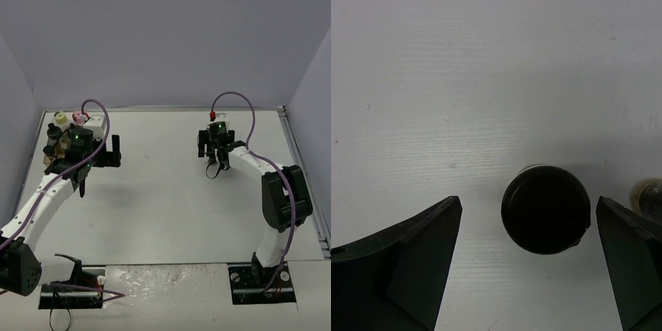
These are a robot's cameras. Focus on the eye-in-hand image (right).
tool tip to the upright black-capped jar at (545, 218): 3 cm
